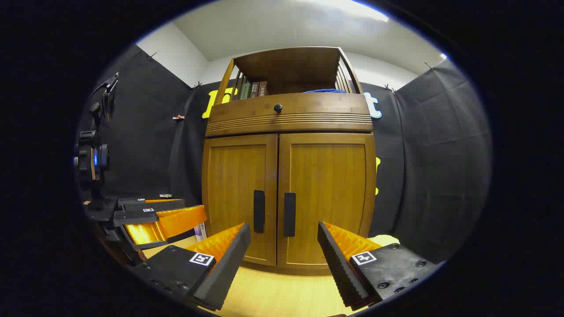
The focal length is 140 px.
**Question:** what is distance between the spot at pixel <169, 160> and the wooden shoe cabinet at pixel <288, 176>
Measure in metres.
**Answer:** roughly 0.981 metres

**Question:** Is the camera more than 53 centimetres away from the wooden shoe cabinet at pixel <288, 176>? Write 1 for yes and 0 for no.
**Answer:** 0

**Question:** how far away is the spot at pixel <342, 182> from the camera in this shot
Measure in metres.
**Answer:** roughly 0.359 metres

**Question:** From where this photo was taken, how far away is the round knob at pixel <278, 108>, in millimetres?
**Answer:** roughly 400 millimetres

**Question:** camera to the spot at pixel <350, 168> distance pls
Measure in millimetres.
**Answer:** roughly 359 millimetres

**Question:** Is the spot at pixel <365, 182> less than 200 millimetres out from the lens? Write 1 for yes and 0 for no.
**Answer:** 0

